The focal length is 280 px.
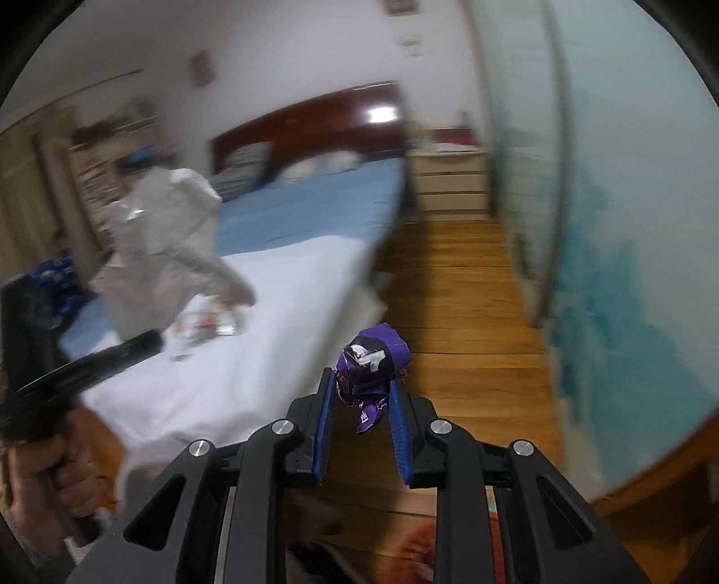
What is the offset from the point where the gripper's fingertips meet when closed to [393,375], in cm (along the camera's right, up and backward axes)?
(1.2, 1.0, 2.3)

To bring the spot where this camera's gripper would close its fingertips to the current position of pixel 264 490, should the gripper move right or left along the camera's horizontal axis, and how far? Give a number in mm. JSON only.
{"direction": "left", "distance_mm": 24}

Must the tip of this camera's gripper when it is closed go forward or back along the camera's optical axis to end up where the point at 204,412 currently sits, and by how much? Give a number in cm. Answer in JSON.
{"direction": "forward", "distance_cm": 20.9}

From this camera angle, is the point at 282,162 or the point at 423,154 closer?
the point at 423,154

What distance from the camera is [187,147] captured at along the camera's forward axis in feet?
6.938

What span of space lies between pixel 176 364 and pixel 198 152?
2.744m

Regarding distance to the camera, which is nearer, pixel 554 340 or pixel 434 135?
pixel 554 340

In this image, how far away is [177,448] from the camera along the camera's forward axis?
0.979 ft

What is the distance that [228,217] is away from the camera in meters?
1.438

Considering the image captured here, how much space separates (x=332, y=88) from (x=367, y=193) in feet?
4.455

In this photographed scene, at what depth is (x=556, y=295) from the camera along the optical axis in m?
0.768

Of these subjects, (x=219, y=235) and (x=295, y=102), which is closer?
(x=219, y=235)

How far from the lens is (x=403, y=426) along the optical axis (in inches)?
3.10

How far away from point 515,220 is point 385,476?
125.5cm

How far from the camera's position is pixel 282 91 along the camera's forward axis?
5.542ft

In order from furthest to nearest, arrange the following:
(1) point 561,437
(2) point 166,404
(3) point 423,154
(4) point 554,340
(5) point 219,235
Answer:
(3) point 423,154 > (5) point 219,235 > (4) point 554,340 > (1) point 561,437 > (2) point 166,404

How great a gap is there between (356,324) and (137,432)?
1.658ft

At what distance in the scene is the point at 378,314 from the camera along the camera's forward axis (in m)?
0.712

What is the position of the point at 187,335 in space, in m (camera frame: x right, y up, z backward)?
(-0.371, -0.058, -0.510)

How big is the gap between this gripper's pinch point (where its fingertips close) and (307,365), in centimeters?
34.8

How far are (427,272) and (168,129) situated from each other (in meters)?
3.067

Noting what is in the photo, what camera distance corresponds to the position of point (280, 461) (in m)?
0.067

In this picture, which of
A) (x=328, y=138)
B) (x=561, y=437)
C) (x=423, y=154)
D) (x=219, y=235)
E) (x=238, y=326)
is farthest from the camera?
(x=328, y=138)

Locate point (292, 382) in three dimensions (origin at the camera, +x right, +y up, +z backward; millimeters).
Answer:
(-108, -119, -424)

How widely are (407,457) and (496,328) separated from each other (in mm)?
1081

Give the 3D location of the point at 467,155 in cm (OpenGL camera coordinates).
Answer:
(68.0, 96.7, -146.6)

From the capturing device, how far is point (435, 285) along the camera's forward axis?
1.295 metres
